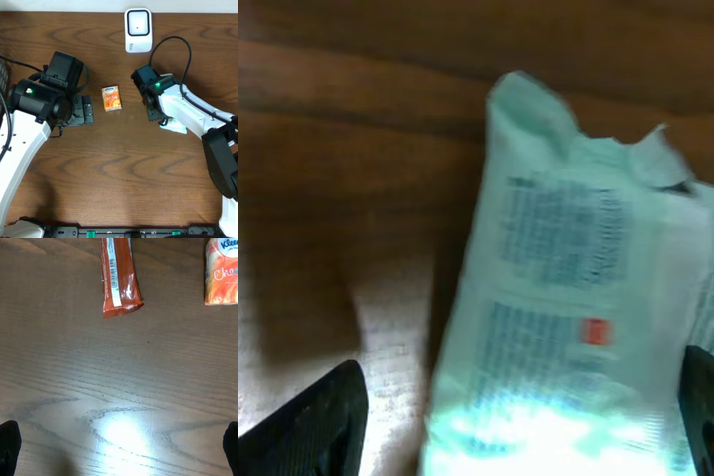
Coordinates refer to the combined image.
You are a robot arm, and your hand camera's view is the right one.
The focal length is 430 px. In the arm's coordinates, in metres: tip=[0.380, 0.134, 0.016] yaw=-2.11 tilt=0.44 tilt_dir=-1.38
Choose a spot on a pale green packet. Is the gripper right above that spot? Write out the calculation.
Pale green packet: pixel (595, 304)
Spot straight below the gripper: (509, 392)
Error right in the picture ≈ 0.019 m
Error up in the picture ≈ 0.019 m
Picture right, in the arm's axes = (cos(yaw), sin(yaw)) = (cos(-2.11), sin(-2.11)) = (-0.513, -0.858)
Picture up, in the arm's axes = (-sin(yaw), cos(yaw)) = (0.858, -0.513)
Move = error right × picture right + error up × picture up = 0.019 × (-0.513, -0.858) + 0.019 × (0.858, -0.513) = (0.007, -0.026) m
New position = tip + move = (0.380, 0.134) + (0.007, -0.026) = (0.387, 0.108) m
Distance to move = √(0.007² + (-0.026)²) = 0.027 m
Lined up (within 0.02 m)? 0.027 ≥ 0.02, so no
